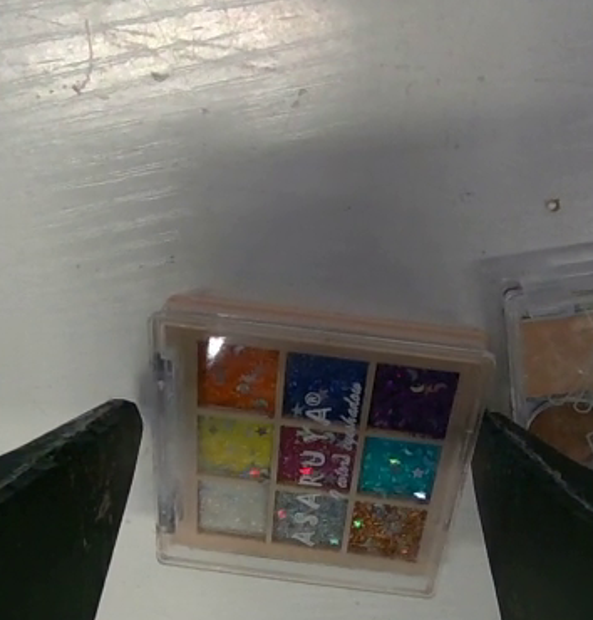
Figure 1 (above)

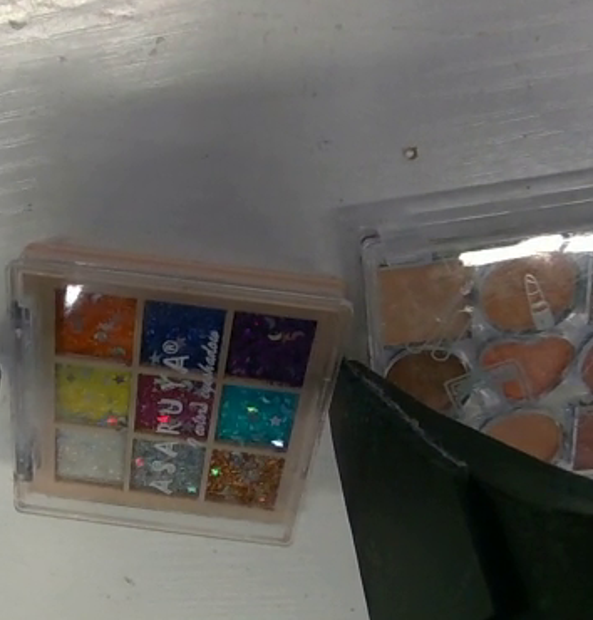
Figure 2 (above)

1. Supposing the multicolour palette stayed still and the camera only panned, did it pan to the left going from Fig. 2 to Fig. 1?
Yes
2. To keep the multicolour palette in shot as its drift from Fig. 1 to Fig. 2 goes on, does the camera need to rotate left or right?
Left
